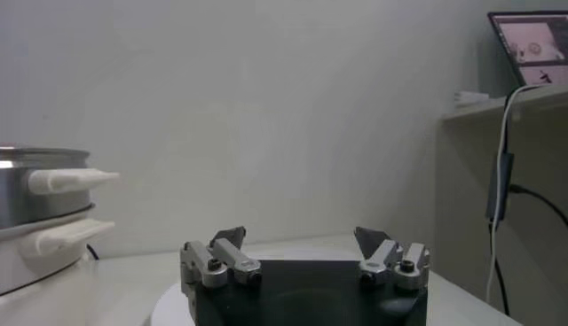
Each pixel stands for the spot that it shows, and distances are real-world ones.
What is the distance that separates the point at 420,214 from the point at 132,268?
0.66 m

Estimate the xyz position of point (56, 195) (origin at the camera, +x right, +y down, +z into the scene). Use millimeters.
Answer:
(-241, 30, 305)

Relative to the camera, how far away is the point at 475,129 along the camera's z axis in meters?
0.77

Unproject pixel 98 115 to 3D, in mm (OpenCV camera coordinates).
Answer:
(-414, -112, 642)

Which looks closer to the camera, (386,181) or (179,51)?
(179,51)

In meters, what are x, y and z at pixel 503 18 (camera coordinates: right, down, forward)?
(0.551, -0.378, 0.743)

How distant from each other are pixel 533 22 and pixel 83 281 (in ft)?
3.58

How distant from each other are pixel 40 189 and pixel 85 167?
0.08m

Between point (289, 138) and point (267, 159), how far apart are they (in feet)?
0.23

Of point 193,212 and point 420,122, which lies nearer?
point 193,212

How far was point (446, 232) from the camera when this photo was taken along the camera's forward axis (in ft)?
2.48

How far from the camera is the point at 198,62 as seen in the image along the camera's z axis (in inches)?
26.19

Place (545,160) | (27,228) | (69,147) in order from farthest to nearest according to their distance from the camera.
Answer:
(545,160) > (69,147) > (27,228)

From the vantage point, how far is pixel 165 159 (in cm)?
66.0

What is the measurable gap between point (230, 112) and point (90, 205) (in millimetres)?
367

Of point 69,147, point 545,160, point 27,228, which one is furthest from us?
point 545,160

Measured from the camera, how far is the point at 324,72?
2.308 feet

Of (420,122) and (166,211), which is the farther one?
(420,122)

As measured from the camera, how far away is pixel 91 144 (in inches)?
25.25

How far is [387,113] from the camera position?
28.67 inches

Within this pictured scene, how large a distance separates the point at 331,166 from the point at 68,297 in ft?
1.78

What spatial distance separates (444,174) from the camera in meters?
0.75

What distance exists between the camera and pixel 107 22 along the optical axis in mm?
640
